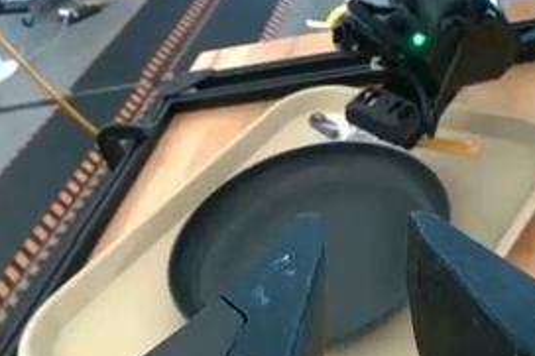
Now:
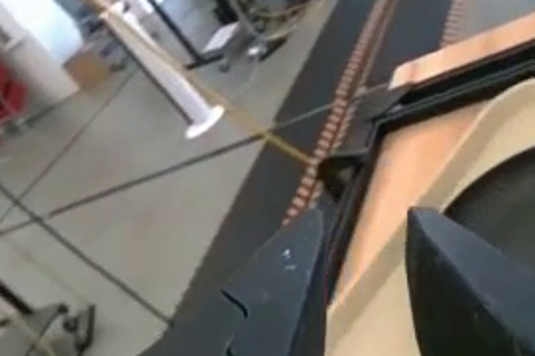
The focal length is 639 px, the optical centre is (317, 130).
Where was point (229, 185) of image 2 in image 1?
[7, 147]
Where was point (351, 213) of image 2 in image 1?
[122, 185]
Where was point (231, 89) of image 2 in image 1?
[30, 46]
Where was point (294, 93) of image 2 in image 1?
[98, 64]
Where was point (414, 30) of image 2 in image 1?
[232, 28]
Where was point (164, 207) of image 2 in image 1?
out of view
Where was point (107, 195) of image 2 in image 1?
out of view
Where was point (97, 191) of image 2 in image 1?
out of view
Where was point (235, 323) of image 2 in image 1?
on the gripper
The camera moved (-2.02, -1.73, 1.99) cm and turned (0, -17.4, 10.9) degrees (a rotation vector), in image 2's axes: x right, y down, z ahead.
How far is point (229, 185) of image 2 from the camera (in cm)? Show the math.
In image 1: (7, 147)
Lens distortion: small
Corrected for the turn = (7, 147) rotated by (0, 17.4, -10.9) degrees = (228, 181)
Shift in y = 181 - 185 = -4 px, too small to triangulate
Depth ~ 335.8 cm
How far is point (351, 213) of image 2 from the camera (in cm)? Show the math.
In image 1: (122, 185)
Lens distortion: small
Corrected for the turn = (122, 185) rotated by (0, 17.4, -10.9) degrees = (334, 199)
Shift in x = 334 - 351 = -17 px
Pixels from centre = 334 - 317 = 17 px
Depth = (focal length * move right - pixels from centre * move ahead) / shift = (639 * (-2.02) - 17 * 1.99) / (-17) = (-1290.78 - 33.83) / (-17) = -1324.61 / (-17) = 77.9 cm
